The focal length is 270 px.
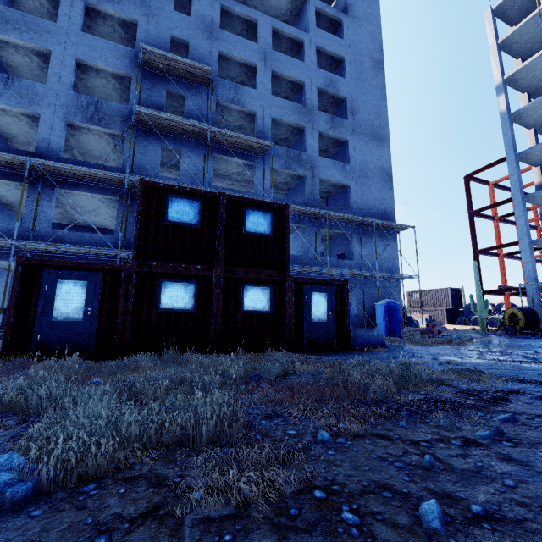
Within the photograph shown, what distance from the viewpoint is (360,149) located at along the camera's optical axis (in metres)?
22.7

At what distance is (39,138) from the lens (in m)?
14.2

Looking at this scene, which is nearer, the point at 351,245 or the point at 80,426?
the point at 80,426

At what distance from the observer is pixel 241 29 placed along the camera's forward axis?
21969mm

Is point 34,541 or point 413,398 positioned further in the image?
point 413,398

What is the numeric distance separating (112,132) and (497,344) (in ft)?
77.7

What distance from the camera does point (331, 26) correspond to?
25500 mm

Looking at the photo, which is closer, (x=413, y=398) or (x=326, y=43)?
(x=413, y=398)

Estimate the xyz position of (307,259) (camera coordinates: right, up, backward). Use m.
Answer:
(2.60, 0.81, -19.11)

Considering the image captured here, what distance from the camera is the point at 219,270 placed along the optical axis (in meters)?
8.46

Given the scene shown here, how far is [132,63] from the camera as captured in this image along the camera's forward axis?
16.6 metres

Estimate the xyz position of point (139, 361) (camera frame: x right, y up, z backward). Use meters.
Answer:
(-3.04, -2.09, -6.27)

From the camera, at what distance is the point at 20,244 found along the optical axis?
39.7 ft

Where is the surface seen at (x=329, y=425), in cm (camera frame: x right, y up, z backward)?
(65, -171, -299)

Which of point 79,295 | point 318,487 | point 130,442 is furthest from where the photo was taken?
point 79,295

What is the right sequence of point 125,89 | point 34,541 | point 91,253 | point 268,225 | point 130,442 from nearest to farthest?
point 34,541 < point 130,442 < point 268,225 < point 91,253 < point 125,89

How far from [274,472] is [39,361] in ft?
23.6

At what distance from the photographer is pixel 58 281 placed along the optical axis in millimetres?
6949

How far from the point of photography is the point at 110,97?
744 inches

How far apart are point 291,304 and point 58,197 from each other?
16.2 meters

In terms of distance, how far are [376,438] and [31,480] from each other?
2.81 m

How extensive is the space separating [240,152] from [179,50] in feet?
30.2

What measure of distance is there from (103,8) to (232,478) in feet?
81.7
